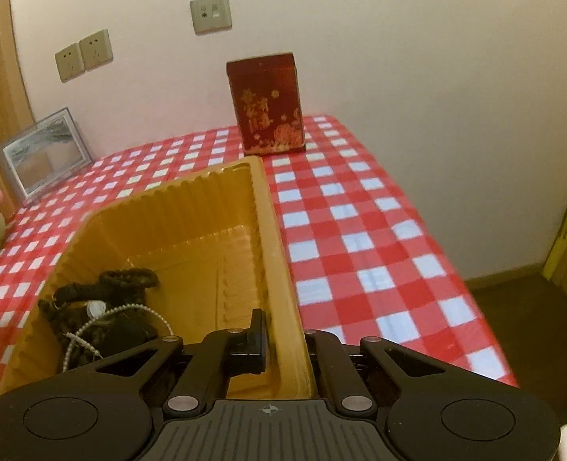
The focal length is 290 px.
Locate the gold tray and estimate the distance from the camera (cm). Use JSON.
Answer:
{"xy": [270, 226], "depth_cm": 17.8}

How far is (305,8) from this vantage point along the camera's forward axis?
0.521m

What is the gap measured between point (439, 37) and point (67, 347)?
2.886ft

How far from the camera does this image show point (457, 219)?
2.885 ft

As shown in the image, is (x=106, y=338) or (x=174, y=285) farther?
(x=174, y=285)

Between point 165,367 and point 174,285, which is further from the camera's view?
point 174,285

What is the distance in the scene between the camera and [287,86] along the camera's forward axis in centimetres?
41.5

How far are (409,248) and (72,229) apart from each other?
0.470 m

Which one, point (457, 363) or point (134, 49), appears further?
point (134, 49)

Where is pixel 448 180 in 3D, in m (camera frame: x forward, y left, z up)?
(0.794, -0.498, 0.155)

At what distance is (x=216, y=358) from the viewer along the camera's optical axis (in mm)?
76

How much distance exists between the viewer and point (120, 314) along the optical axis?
187mm

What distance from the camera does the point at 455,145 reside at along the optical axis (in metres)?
0.730

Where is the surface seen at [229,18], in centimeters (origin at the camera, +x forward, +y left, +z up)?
(52.3, 11.1, 46.6)

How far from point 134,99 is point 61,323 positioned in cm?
61.8

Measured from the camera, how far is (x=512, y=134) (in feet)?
2.300

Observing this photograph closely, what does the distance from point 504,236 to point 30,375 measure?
1.332 metres

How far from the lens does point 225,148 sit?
1.804 feet
